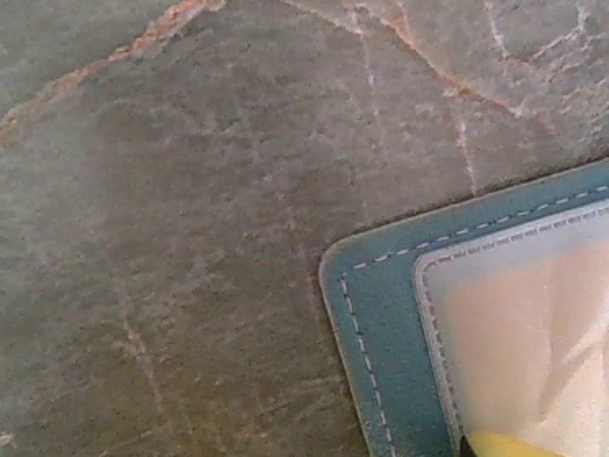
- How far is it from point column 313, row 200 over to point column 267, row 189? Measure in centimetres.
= 0.6
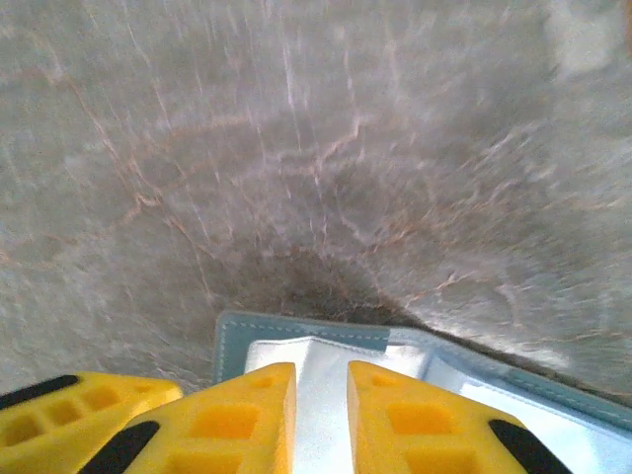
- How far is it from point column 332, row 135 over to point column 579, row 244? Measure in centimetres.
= 8.2
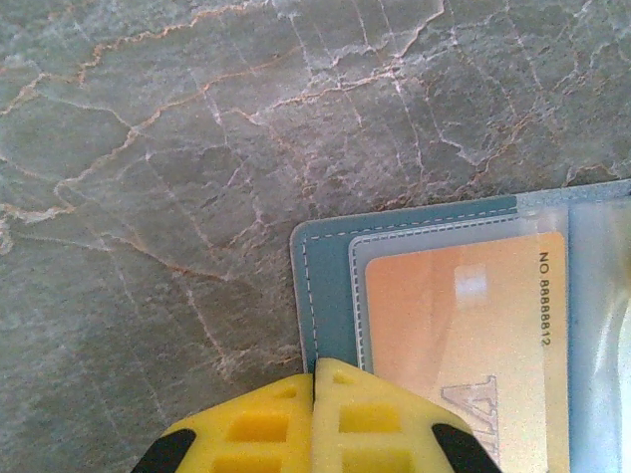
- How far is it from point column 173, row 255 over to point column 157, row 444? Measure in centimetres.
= 3.7
